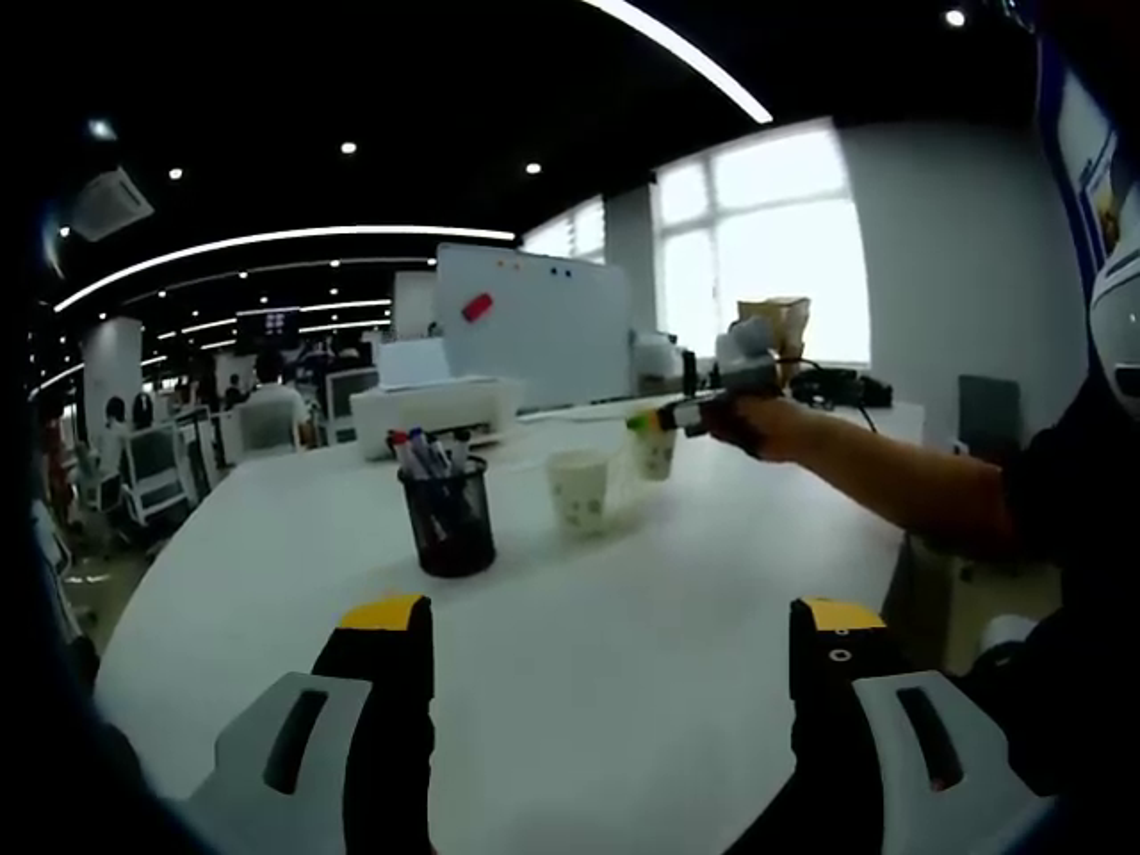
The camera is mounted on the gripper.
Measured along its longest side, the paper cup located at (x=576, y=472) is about ninety-five millimetres.
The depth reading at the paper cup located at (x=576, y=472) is three hundred seventy-five millimetres.
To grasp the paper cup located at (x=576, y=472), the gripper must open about fifty-six millimetres.
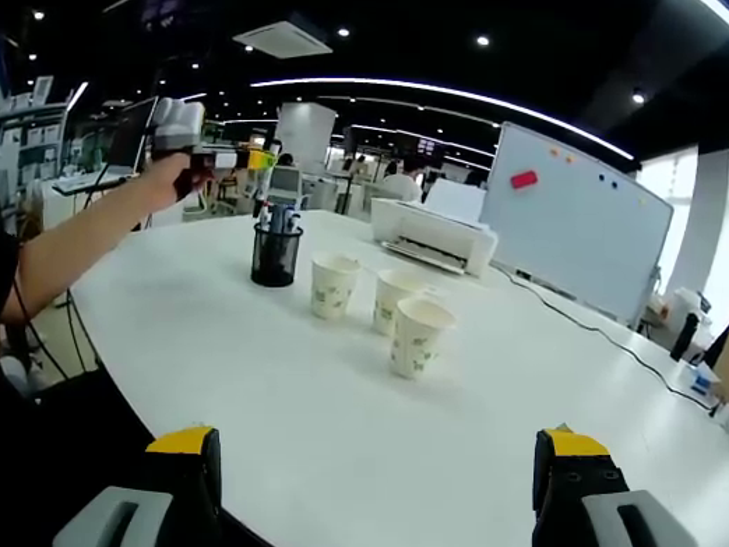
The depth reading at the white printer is nine hundred ten millimetres.
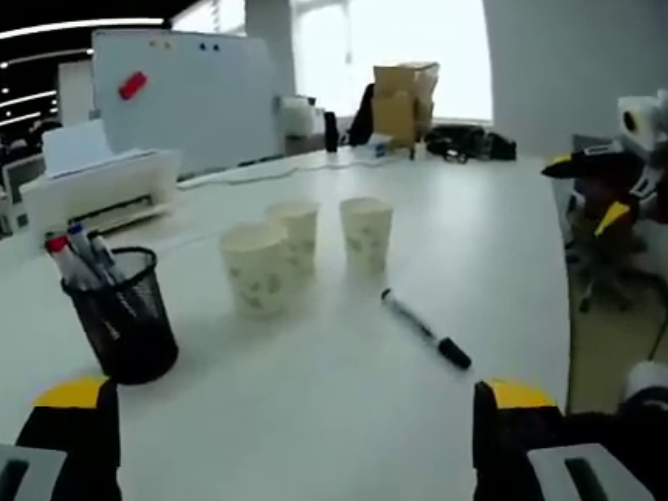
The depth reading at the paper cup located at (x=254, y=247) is three hundred twelve millimetres.
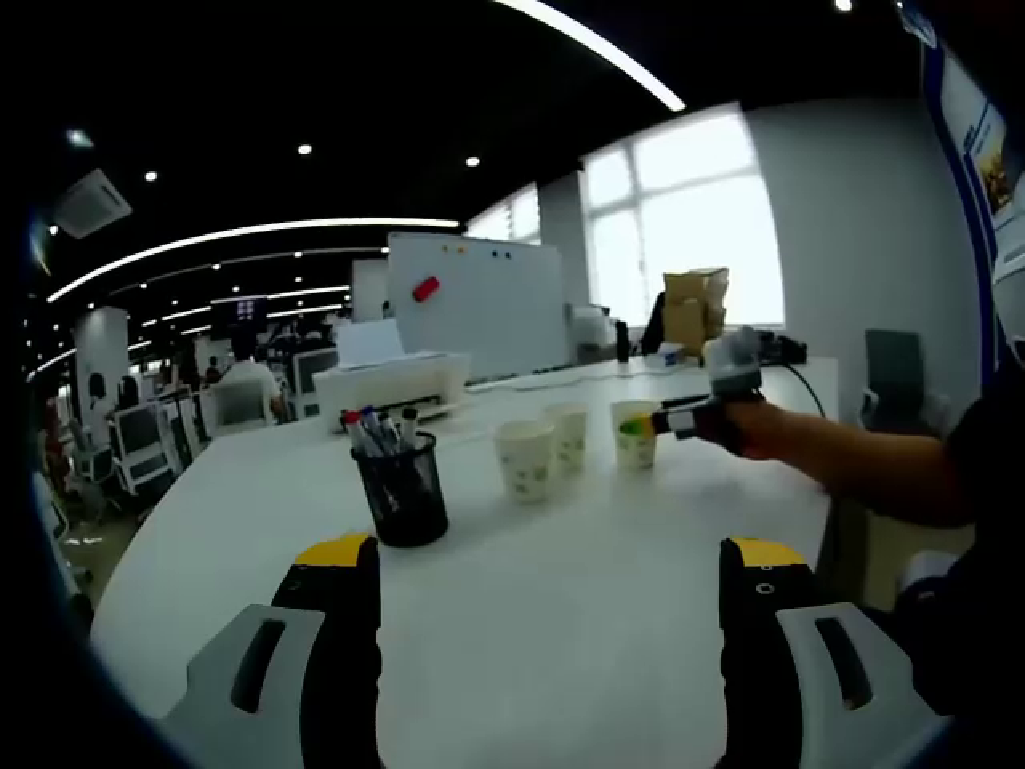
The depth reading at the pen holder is two hundred seventy-nine millimetres.
